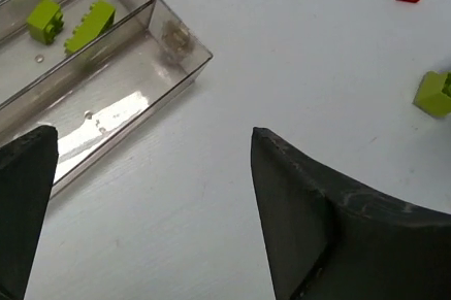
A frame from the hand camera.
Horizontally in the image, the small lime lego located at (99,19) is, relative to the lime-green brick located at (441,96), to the left.
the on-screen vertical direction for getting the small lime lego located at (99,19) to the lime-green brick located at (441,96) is down
